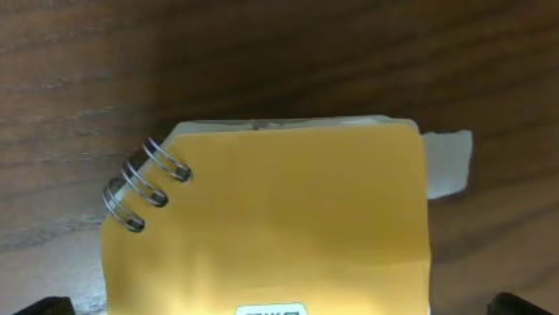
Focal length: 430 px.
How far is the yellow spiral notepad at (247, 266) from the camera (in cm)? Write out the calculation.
Physical span: about 7.5 cm
Opposite edges: (104, 268), (429, 264)
Span in pixels = sqrt((429 - 104)^2 + (268 - 264)^2) = 325 px
Depth = focal length * physical span / span in pixels = 430 * 7.5 / 325 = 9.9 cm
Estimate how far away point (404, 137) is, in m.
0.10
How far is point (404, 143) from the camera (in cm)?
9.7
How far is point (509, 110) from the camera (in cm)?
11.8
